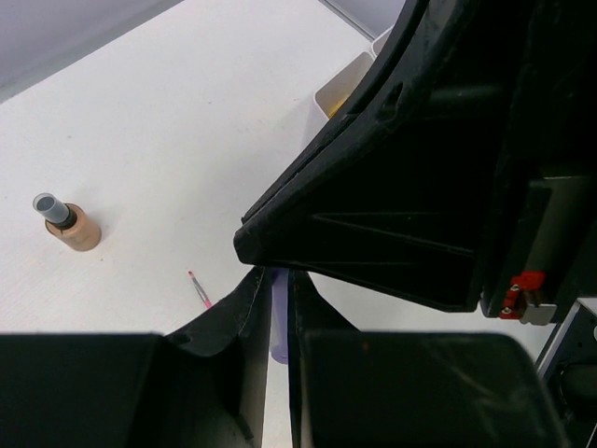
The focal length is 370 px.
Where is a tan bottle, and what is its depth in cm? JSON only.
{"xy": [69, 224], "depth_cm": 35.2}
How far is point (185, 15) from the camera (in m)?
0.539
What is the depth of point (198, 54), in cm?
51.8
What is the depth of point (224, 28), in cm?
54.2
